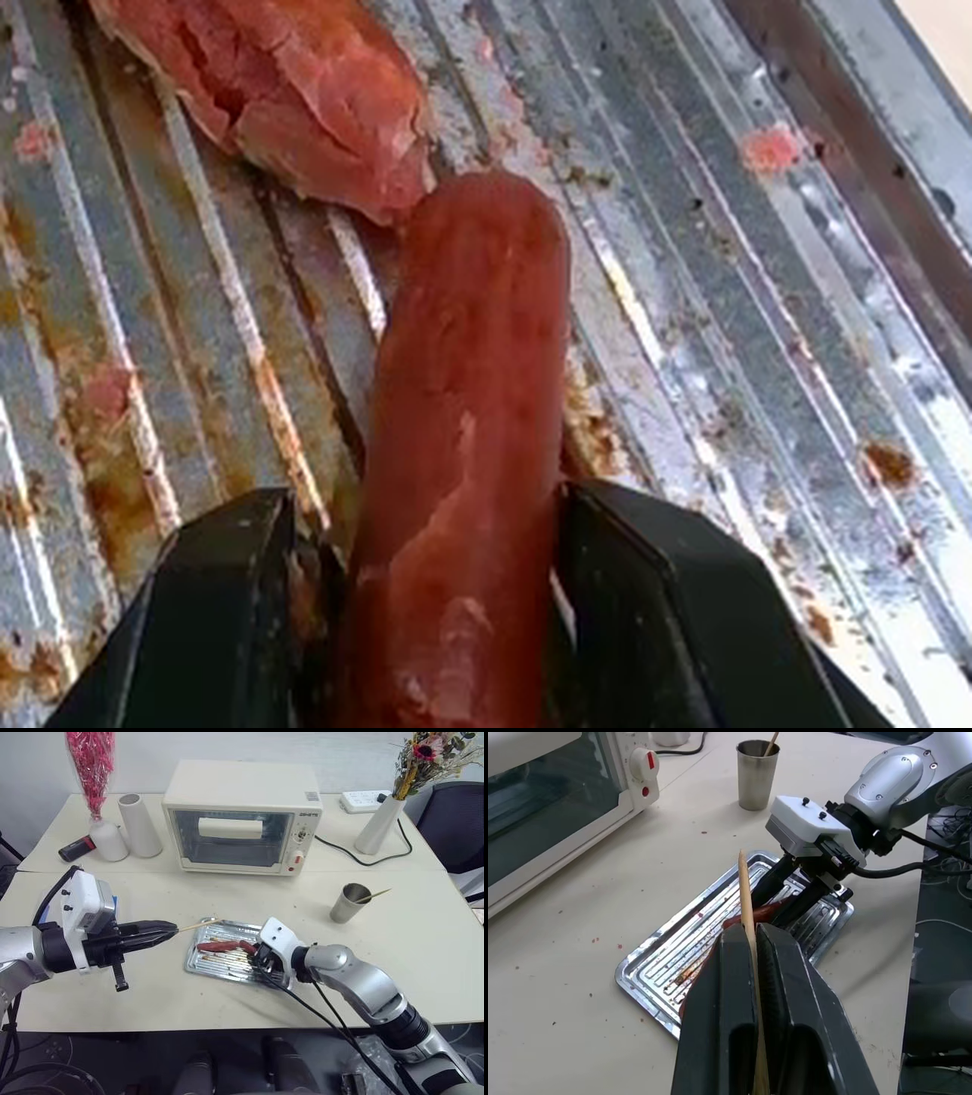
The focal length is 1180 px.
Next, the distance between the point at 599,488 and the dark reddish-brown sausage seen at 447,491.

1.3 centimeters

Between the dark reddish-brown sausage seen at 447,491 and the point at 824,622, which is at greater depth?
(A) the dark reddish-brown sausage seen at 447,491
(B) the point at 824,622

(B)

I'd like the distance from the camera to the point at 608,509.
(A) 9.2 centimeters
(B) 15.2 centimeters
(C) 5.6 centimeters

(A)

Tell me the distance from the camera to the point at 599,488.
(A) 3.3 centimeters
(B) 5.8 centimeters
(C) 10.2 centimeters

(C)

